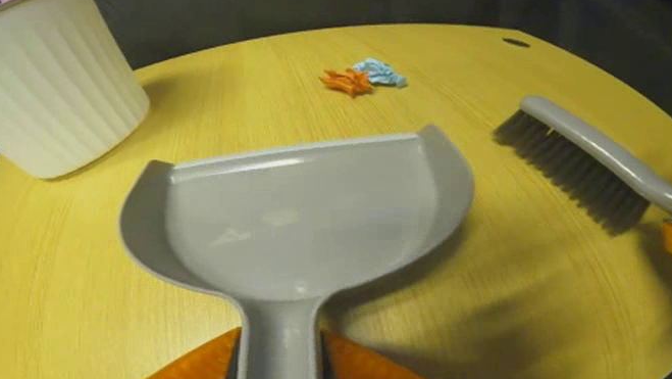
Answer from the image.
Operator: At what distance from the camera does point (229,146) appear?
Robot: about 27.2 cm
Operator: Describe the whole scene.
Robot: A grey dustpan is held over a light yellowish wooden-looking table, with a brush with dark bristles off to the right. Near the back of the table are an orange crumpled piece and a light blue crumpled piece, and a white container stands at the left. The background behind the table is dark.
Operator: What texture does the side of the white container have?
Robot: Vertical ribs or ridges
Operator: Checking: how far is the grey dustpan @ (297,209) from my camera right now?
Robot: about 20.0 cm
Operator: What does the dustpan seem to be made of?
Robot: It seems to be made of plastic.
